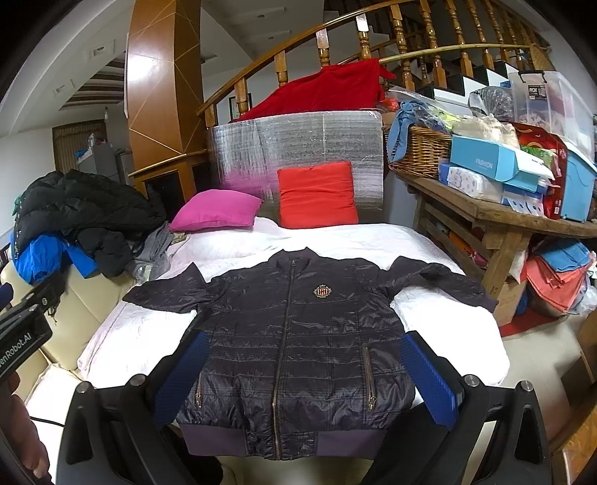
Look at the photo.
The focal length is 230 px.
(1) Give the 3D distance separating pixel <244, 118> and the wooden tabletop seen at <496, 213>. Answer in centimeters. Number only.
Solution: 128.4
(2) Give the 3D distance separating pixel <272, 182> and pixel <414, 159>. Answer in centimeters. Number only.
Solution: 81.2
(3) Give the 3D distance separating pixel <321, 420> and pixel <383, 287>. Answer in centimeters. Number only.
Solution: 33.9
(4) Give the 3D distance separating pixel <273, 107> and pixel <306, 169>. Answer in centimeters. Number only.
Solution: 42.0
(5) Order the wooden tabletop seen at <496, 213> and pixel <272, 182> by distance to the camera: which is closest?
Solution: wooden tabletop seen at <496, 213>
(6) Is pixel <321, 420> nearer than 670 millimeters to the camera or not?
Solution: Yes
